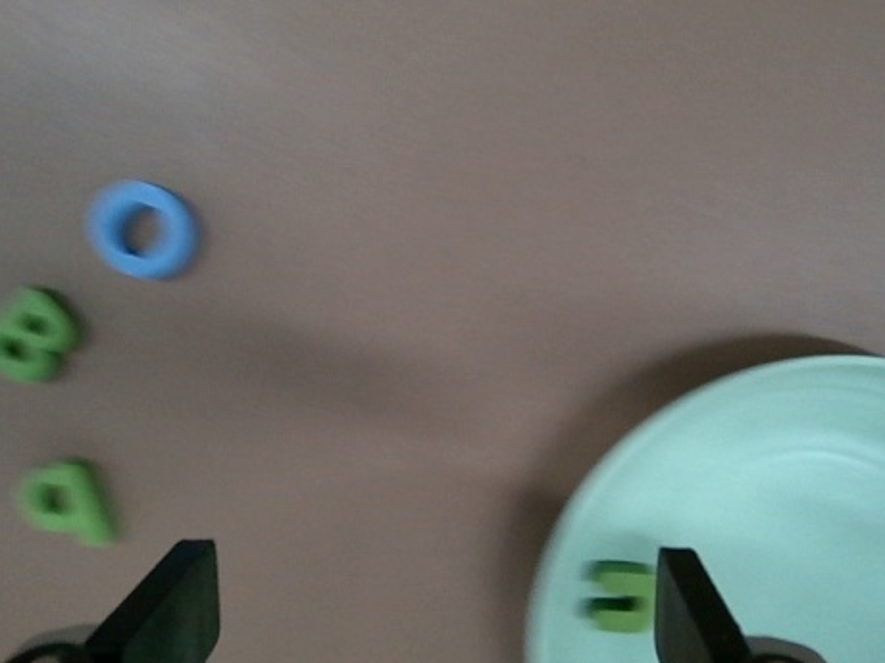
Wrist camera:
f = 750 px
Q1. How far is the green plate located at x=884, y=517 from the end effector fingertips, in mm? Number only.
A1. 184

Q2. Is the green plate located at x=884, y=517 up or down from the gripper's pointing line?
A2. down

